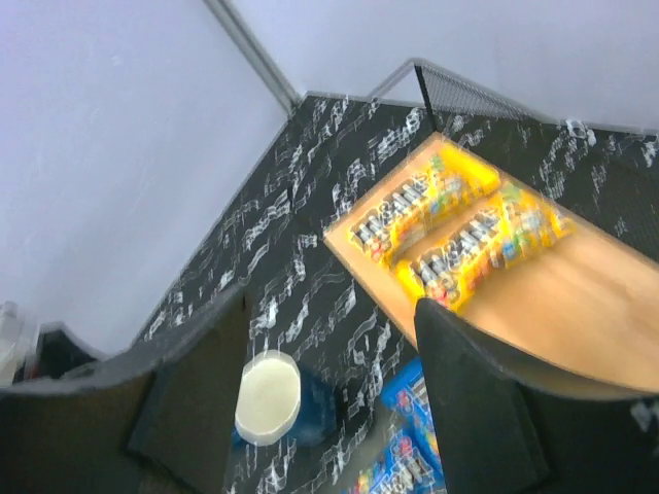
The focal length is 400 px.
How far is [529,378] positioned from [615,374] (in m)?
0.22

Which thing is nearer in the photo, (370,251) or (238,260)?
(370,251)

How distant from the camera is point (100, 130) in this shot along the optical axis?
62.0 cm

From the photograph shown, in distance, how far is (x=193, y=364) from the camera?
8.9 centimetres

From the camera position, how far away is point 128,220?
2.289ft

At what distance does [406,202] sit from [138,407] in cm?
30.2

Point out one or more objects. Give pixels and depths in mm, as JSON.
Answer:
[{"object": "board", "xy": [577, 310], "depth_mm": 266}]

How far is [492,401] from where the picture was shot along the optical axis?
0.249 ft

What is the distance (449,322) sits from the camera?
109 mm

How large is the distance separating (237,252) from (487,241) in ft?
1.59

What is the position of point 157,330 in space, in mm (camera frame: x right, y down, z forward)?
(-305, 137, 692)

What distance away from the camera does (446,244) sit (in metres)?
0.31

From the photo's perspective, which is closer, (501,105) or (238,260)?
(501,105)

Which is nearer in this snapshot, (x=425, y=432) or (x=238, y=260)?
(x=425, y=432)

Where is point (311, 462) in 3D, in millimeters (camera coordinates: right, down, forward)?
(-26, 247, 468)

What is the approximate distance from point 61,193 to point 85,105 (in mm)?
139

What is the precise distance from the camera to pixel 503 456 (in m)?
0.07

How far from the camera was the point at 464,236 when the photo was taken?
30.5 centimetres
